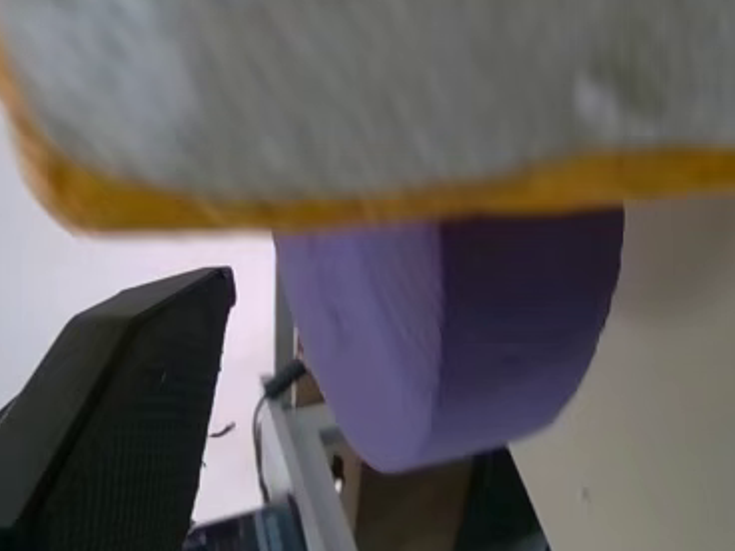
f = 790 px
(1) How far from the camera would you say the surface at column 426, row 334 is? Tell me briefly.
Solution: Looks like 10.2 cm.
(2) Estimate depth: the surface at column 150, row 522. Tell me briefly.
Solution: It's about 7.6 cm away.
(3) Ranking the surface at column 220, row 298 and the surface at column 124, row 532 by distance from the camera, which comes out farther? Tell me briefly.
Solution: The surface at column 220, row 298, it's more distant.
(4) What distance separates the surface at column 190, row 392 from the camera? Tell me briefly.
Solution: Maybe 8.8 cm.
